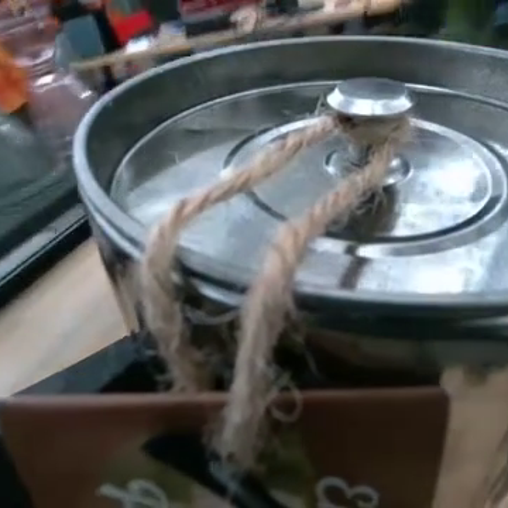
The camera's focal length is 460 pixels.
Seen from the hand camera, aiming at the orange label at (0, 76) calls for a shift up.
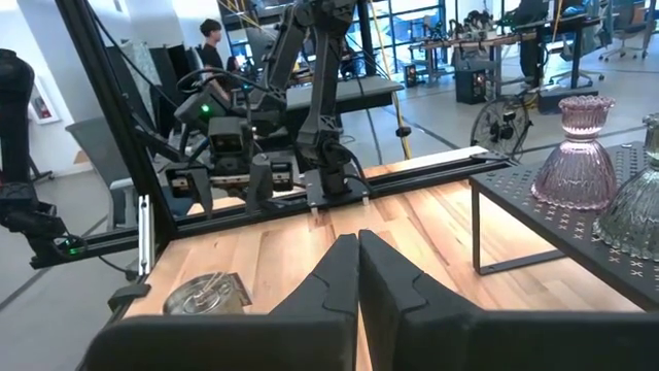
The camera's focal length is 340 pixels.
Seen from the hand camera, aiming at the brown tag calls for a shift down.
